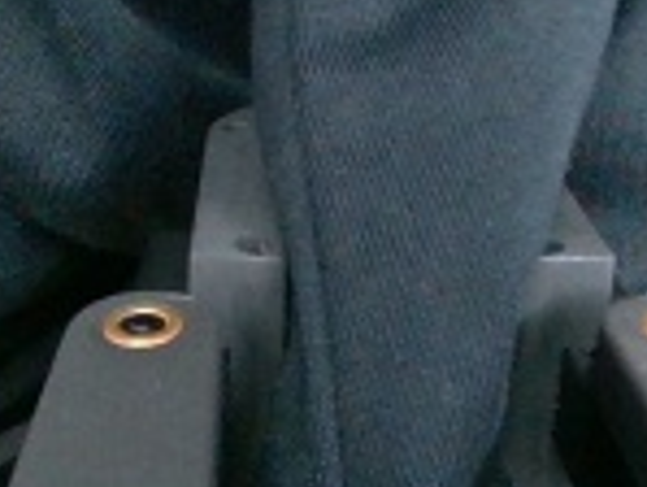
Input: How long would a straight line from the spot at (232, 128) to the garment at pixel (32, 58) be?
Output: 2.2 cm
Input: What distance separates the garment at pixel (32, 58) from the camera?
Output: 9.6 cm
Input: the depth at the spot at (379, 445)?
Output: 8.1 cm
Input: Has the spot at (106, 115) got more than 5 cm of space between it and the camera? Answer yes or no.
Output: yes
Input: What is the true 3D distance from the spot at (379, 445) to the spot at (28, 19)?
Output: 5.6 cm
